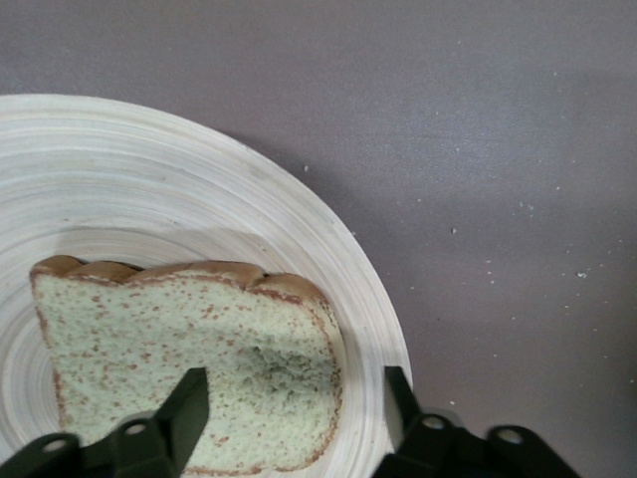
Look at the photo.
Q: Determine, in the wrist camera frame, whether the TCP must shift up or down to point straight at the plate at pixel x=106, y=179.
A: Go up.
Q: fingers -> the bread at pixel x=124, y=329: lateral, vertical, depth? Roughly is fine.
A: Looks like 0.08 m left, 0.02 m up and 0.01 m forward.
Q: Moving forward 0.04 m along where it's aimed, does the hand stay short of the plate? Reply YES or NO.
A: NO
Q: Could you tell me how far to the left or right the plate is from the fingers? Roughly is fine.
A: About 0.08 m left.
